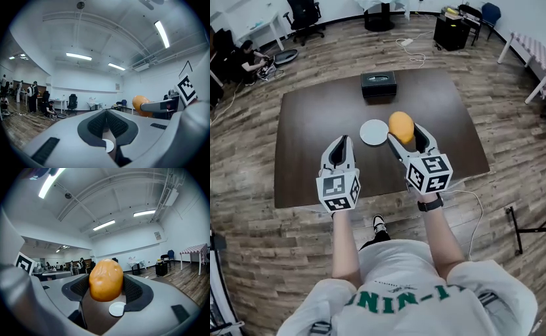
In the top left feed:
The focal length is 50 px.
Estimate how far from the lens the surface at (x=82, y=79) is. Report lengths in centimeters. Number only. 341
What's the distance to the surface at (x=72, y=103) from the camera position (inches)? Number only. 104
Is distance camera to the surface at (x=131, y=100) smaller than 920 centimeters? Yes
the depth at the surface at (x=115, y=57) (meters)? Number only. 3.00
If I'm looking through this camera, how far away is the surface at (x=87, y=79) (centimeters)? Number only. 357
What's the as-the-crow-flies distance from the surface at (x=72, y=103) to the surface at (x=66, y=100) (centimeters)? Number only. 57
